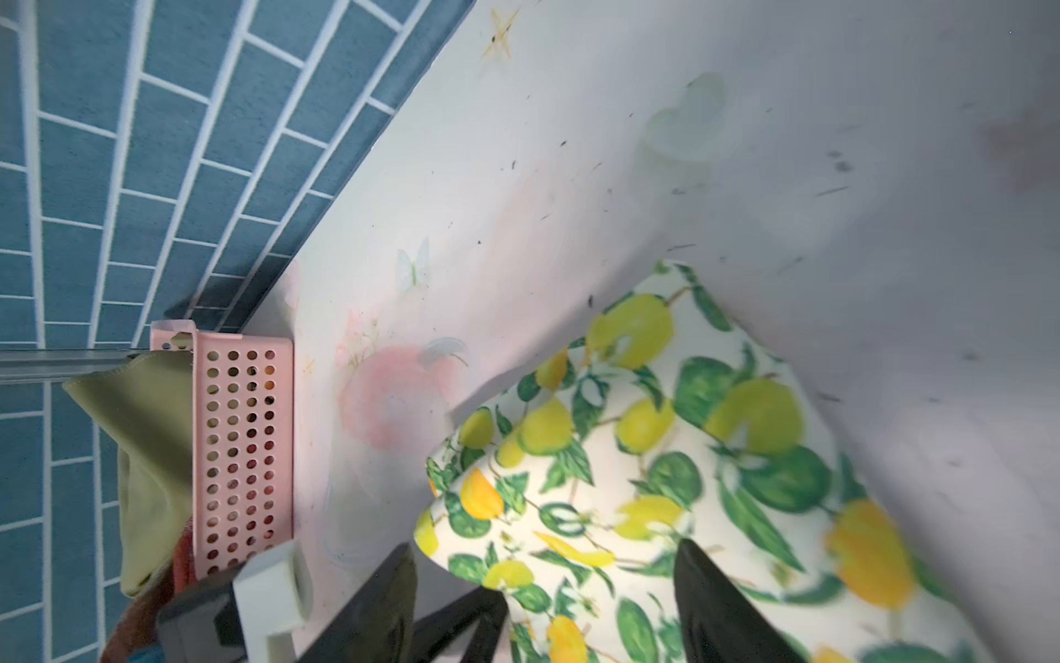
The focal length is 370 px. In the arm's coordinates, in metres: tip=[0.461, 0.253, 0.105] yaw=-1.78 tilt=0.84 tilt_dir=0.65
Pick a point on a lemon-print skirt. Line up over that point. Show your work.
Lemon-print skirt: at (660, 438)
Where the gripper would land: (630, 499)
Gap right in the picture ≈ 0.012 m
Gap up in the picture ≈ 0.022 m
Picture right, in the arm's axes = (cos(yaw), sin(yaw)) = (cos(-1.78), sin(-1.78)) = (-0.208, -0.978)
Picture up, in the arm's axes = (-sin(yaw), cos(yaw)) = (0.978, -0.208)
Move = gap right × picture right + gap up × picture up = 0.012 × (-0.208, -0.978) + 0.022 × (0.978, -0.208) = (0.019, -0.016) m
New position = tip + move = (0.461, 0.253) + (0.019, -0.016) = (0.480, 0.237) m
Length of the move = √(0.019² + (-0.016)²) = 0.025 m
Lined up before moving (within 0.02 m)? 0.025 ≥ 0.02, so no
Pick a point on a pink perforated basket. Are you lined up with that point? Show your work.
Pink perforated basket: at (240, 367)
Where the gripper would land: (630, 499)
Gap right in the picture ≈ -0.396 m
Gap up in the picture ≈ 0.044 m
Picture right, in the arm's axes = (cos(yaw), sin(yaw)) = (cos(-1.78), sin(-1.78)) = (-0.208, -0.978)
Picture up, in the arm's axes = (-sin(yaw), cos(yaw)) = (0.978, -0.208)
Move = gap right × picture right + gap up × picture up = -0.396 × (-0.208, -0.978) + 0.044 × (0.978, -0.208) = (0.125, 0.378) m
New position = tip + move = (0.461, 0.253) + (0.125, 0.378) = (0.586, 0.631) m
Length of the move = √(0.125² + 0.378²) = 0.398 m
Lined up (within 0.02 m)? 0.398 ≥ 0.02, so no
